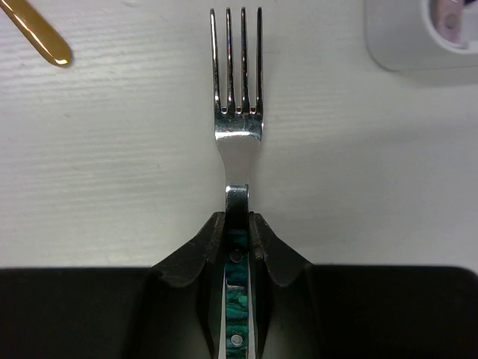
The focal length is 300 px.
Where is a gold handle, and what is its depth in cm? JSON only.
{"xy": [36, 34], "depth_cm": 13.0}
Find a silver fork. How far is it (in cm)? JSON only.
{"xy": [237, 111], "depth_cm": 14.3}
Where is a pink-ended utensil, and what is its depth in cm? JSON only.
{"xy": [451, 19], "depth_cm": 14.0}
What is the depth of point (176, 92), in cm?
14.3
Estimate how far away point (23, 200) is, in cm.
14.4
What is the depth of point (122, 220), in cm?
15.1
